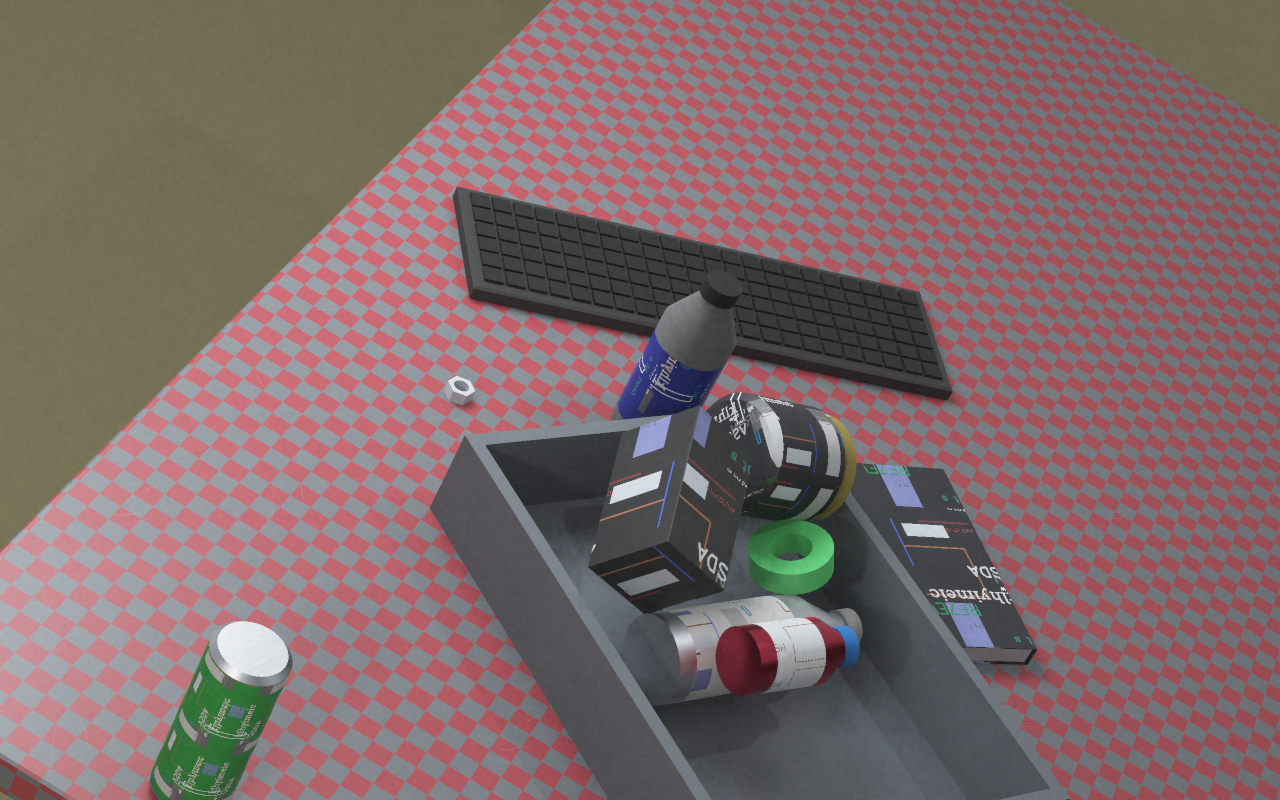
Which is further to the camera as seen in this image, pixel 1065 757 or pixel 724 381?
pixel 724 381

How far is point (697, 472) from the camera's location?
2.122 m

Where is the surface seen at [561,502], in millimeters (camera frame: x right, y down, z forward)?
(-59, 77, 2284)

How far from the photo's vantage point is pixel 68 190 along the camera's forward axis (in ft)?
12.571

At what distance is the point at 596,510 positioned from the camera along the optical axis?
7.523ft

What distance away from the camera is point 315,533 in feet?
7.078

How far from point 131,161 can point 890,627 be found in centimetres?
191.9

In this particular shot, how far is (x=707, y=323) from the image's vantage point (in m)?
2.306

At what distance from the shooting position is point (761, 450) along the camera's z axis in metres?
2.199

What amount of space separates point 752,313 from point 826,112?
1.270 ft

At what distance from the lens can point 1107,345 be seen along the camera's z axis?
2.753 metres

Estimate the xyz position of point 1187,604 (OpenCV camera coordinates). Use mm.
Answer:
(450, 168, 2506)

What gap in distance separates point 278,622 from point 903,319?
2.476 feet

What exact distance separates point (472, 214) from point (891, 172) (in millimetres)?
503

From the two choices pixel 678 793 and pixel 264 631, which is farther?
pixel 678 793

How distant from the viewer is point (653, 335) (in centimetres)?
233.7

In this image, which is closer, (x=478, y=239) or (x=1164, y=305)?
(x=478, y=239)
